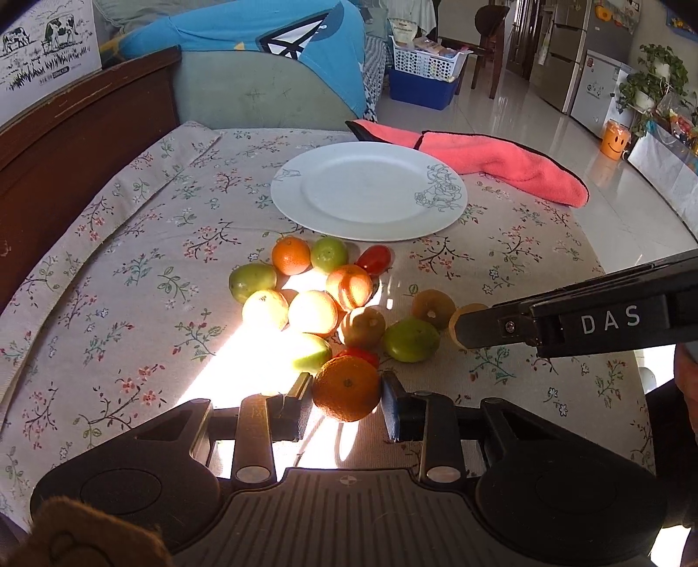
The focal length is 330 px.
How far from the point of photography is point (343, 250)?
23.7cm

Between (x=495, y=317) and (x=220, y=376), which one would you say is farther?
(x=220, y=376)

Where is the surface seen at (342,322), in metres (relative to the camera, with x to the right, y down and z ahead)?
(-0.005, 0.013, 0.203)

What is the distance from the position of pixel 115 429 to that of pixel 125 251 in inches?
7.46

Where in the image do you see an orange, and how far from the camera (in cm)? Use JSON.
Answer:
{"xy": [346, 387], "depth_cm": 13.7}

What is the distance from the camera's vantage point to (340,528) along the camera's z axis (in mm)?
46

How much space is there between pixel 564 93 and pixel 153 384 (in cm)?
342.9

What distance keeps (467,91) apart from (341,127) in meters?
2.251

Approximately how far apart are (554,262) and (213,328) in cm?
31.5

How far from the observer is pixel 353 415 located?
0.136 metres

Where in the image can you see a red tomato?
(359,354)

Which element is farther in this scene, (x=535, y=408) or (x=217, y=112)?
(x=217, y=112)

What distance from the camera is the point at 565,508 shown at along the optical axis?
4.2 centimetres

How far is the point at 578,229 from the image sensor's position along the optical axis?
1.090 feet

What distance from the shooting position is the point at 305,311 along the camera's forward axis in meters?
0.204

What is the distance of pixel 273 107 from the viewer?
0.446 metres

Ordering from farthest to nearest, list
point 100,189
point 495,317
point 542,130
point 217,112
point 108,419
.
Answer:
point 542,130, point 217,112, point 100,189, point 108,419, point 495,317

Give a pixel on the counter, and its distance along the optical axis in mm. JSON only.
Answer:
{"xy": [523, 261], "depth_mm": 275}

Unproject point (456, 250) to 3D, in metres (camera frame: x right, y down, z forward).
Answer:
(0.094, -0.046, 0.275)

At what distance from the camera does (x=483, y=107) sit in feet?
5.775
